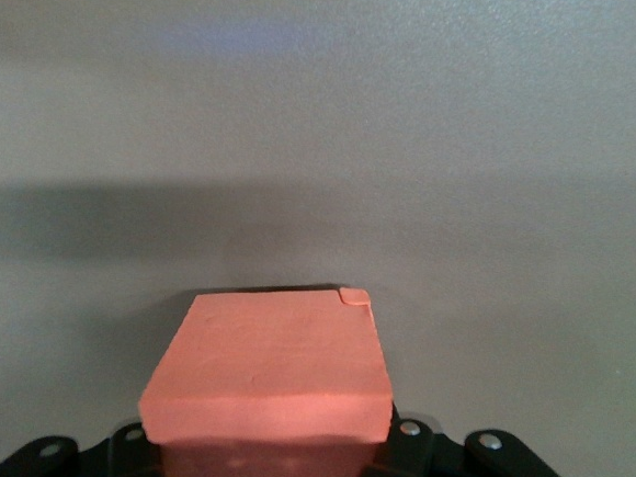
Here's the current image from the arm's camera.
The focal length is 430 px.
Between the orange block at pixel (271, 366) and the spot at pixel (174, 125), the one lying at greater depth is the spot at pixel (174, 125).
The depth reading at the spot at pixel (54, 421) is twenty centimetres.
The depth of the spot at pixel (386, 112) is fifteen centimetres.
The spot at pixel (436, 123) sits fifteen centimetres from the camera.
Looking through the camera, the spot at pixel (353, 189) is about sixteen centimetres away.
